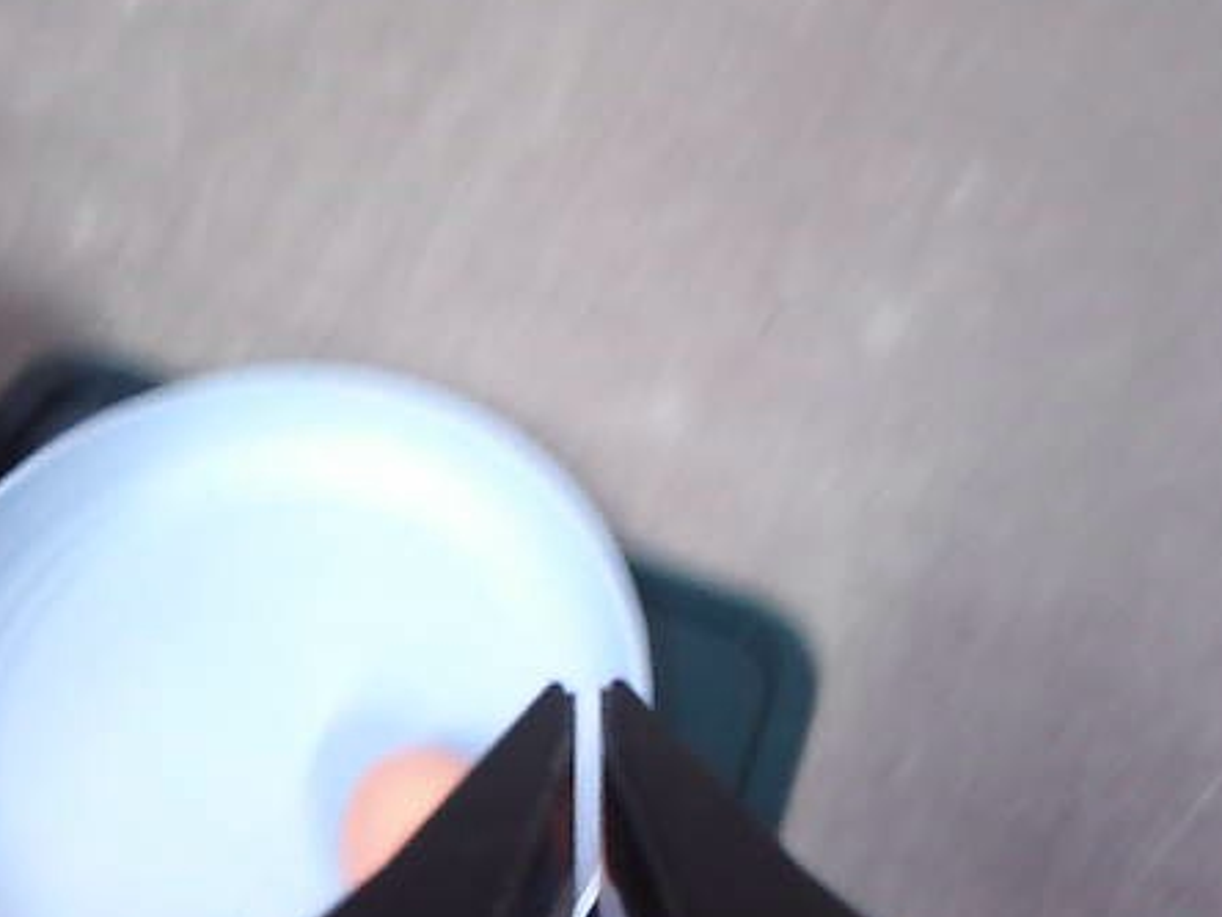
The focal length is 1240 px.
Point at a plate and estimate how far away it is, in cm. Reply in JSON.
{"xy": [262, 582], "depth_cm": 36.2}
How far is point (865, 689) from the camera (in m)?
0.370
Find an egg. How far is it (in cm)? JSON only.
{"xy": [414, 780], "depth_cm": 32.5}
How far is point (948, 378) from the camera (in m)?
0.438
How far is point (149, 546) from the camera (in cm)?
36.0
